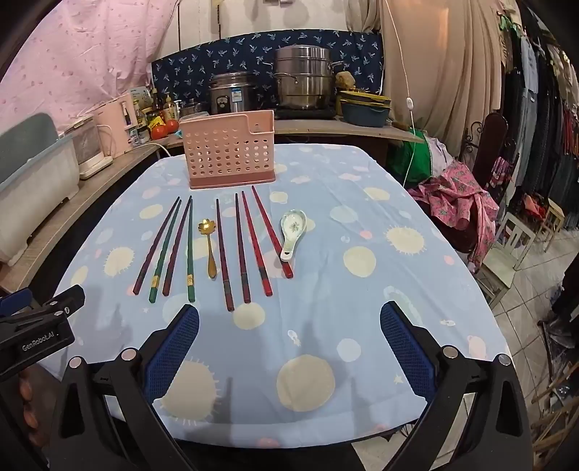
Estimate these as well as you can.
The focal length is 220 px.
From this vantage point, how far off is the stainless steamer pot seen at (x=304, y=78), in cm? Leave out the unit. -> 78.3
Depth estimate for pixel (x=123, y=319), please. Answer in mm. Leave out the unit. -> 205
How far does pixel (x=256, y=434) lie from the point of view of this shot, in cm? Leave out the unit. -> 13.2
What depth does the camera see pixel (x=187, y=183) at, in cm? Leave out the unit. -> 46.2
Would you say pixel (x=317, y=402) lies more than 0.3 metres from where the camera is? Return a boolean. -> False
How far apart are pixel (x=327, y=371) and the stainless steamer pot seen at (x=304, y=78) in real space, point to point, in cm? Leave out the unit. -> 102.9
